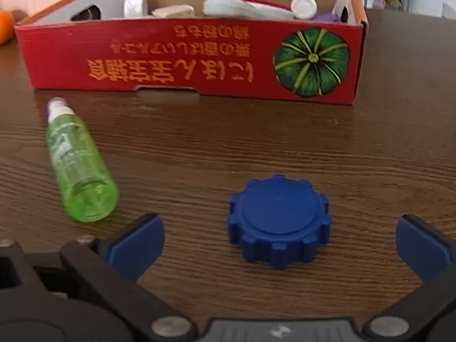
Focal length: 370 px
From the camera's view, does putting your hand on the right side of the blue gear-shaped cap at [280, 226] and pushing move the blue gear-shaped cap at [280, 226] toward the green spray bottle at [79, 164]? yes
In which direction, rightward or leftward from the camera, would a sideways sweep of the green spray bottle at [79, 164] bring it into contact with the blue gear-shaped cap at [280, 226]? rightward
